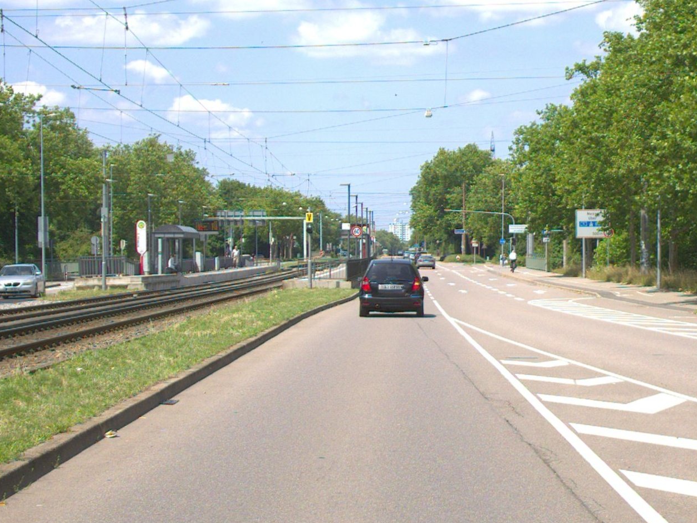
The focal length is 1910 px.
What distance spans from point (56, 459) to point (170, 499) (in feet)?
4.80

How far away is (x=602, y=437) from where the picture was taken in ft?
55.0

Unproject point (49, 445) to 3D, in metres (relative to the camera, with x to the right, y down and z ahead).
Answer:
(-2.17, 1.34, 13.96)

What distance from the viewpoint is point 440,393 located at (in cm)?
2189

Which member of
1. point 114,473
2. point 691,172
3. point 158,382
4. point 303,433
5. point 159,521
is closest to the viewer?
point 159,521

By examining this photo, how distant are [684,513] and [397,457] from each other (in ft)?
11.7

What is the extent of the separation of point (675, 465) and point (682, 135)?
4768cm

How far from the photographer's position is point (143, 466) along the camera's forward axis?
14121mm

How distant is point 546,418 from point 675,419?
50.9 inches

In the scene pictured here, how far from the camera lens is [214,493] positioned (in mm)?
12741

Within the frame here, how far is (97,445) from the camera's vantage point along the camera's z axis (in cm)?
1500

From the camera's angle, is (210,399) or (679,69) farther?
(679,69)

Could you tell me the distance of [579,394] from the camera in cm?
2206

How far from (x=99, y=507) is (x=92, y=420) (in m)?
4.14

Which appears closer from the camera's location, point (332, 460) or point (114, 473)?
point (114, 473)

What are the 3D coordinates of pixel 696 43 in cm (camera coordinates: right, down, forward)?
(1048, -653, 5732)

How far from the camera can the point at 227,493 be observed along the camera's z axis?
12720mm

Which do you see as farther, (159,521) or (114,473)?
(114,473)

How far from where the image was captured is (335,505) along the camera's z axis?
471 inches

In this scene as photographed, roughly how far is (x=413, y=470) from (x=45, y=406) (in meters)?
5.06

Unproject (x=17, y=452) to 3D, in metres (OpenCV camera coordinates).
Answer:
(-2.28, 1.31, 13.21)

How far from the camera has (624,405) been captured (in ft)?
66.7

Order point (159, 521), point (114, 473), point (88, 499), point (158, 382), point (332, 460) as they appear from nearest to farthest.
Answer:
1. point (159, 521)
2. point (88, 499)
3. point (114, 473)
4. point (332, 460)
5. point (158, 382)
